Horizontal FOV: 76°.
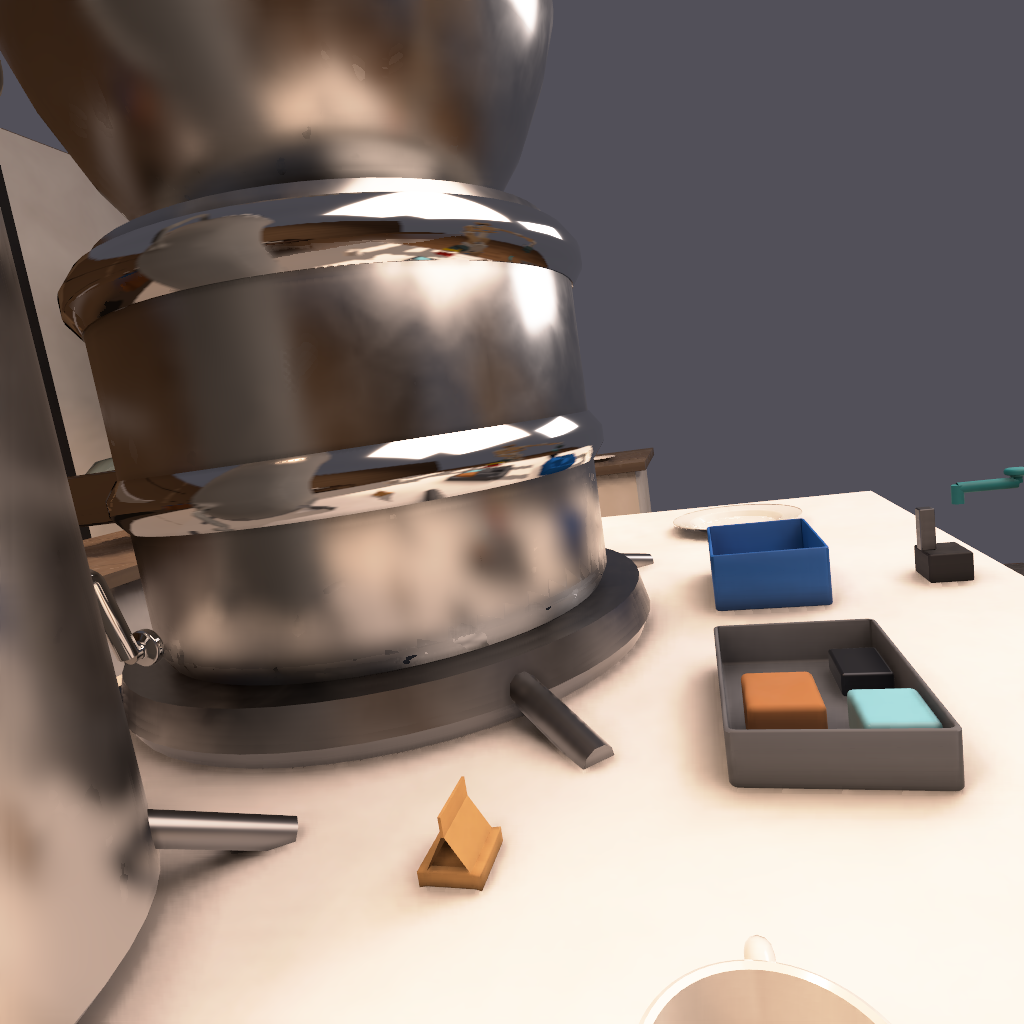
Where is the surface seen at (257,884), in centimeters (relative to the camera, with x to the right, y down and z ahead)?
(-17.4, 25.4, 44.5)

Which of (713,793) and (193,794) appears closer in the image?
(713,793)

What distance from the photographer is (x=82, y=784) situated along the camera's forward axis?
356 millimetres

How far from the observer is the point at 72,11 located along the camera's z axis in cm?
57.4

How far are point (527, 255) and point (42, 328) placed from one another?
138.69 inches

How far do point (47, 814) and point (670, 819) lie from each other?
36.8 centimetres

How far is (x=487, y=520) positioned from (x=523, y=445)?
0.083 meters

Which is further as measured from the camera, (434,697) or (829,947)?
(434,697)

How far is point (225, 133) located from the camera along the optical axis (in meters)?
0.617

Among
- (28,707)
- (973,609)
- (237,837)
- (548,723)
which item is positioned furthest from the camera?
(973,609)

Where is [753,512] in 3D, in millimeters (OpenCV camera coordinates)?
(515, 1, 1393)

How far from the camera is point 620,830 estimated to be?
445 mm

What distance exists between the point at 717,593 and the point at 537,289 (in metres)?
0.441

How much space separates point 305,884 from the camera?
0.438 metres

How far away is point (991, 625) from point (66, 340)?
3981 mm

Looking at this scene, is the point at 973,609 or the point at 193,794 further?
the point at 973,609

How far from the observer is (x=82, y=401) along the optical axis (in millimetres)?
3399

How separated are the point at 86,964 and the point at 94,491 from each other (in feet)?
5.523

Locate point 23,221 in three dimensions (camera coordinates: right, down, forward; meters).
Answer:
(-2.387, -1.419, 3.189)

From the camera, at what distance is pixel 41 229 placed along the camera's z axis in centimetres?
327.6

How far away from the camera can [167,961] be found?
0.388 meters

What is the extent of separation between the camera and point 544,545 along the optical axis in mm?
699

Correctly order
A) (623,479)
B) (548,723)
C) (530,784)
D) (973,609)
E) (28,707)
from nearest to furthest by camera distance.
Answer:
(28,707) < (530,784) < (548,723) < (973,609) < (623,479)
